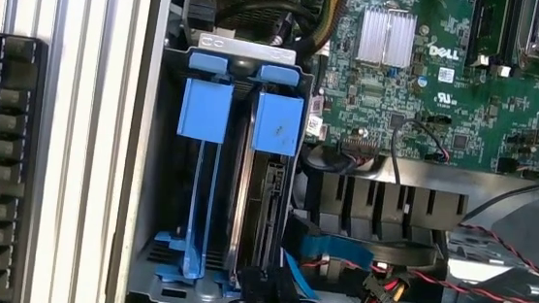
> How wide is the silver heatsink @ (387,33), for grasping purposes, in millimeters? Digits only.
43
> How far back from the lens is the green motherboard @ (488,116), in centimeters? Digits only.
32.5
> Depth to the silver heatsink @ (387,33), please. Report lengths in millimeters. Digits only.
307
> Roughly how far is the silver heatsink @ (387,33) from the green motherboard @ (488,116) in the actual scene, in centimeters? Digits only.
11.5
